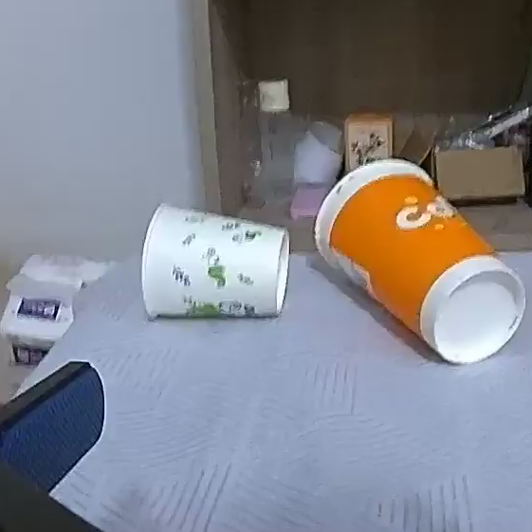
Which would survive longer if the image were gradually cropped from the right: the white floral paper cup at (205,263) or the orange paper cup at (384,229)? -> the white floral paper cup
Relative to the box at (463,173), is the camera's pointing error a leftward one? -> yes
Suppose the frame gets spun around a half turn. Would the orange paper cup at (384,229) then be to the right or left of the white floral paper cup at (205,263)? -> left
